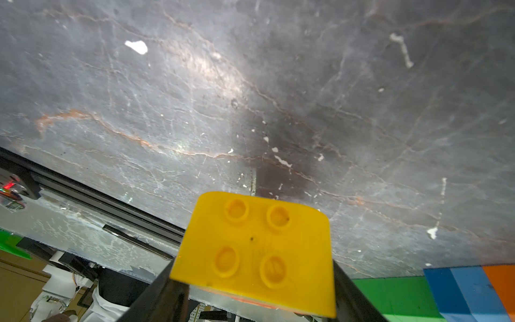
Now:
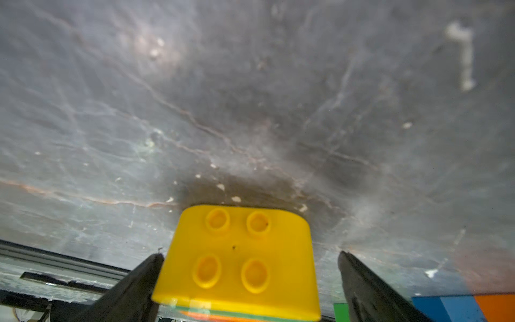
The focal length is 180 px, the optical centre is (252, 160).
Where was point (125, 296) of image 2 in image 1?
on the gripper
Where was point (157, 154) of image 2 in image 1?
[232, 114]
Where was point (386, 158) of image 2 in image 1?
[372, 113]
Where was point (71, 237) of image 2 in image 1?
[151, 189]
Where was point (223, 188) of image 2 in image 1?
[267, 140]
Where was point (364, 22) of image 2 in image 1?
[348, 35]
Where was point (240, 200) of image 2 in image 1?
[277, 151]
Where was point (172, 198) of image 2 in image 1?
[232, 149]
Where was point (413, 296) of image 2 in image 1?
[424, 268]
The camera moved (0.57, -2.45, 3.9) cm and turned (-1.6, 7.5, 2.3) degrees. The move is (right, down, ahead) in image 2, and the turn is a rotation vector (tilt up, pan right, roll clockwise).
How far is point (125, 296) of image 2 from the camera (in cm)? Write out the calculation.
Match in image 1: it moves with the camera, so can't triangulate
Depth by eye ≈ 6.7 cm
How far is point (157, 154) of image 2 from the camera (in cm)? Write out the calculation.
Match in image 1: (232, 114)
Lens distortion: small
With the camera's turn undone = (232, 114) rotated by (1.6, -7.5, -2.3) degrees = (205, 109)
Disparity in x = 205 - 157 = 48 px
Pixels from centre = 205 - 252 = -47 px
Depth = (focal length * move right - pixels from centre * move ahead) / disparity = (180 * 0.57 - (-47) * 3.9) / 48 = (102.6 - (-183.3)) / 48 = 285.9 / 48 = 6.0 cm
